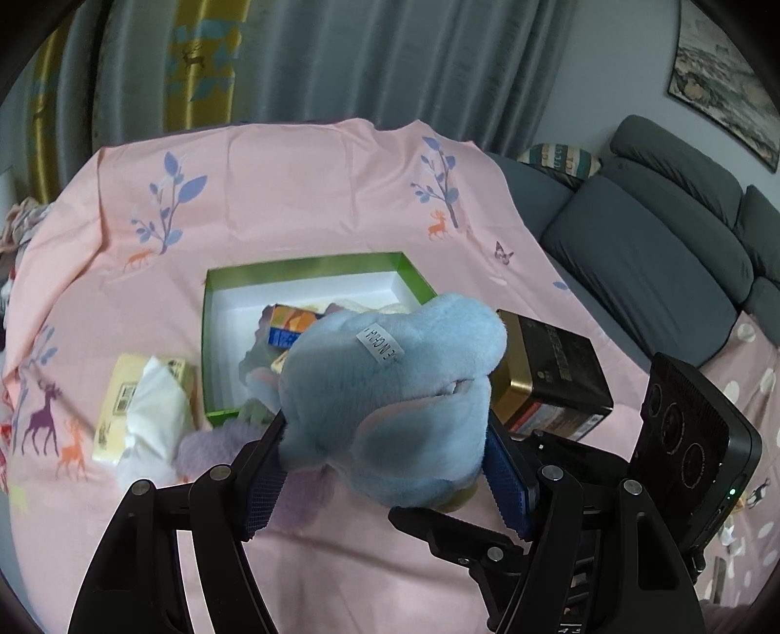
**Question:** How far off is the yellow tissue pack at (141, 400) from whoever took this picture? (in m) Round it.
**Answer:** around 0.19 m

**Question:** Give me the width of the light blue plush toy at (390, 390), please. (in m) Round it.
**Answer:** around 0.07 m

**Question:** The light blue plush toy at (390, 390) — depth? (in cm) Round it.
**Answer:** around 8 cm

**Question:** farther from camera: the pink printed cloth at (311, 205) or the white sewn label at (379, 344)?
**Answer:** the pink printed cloth

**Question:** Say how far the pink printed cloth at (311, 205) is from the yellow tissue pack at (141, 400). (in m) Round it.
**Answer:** around 0.46 m

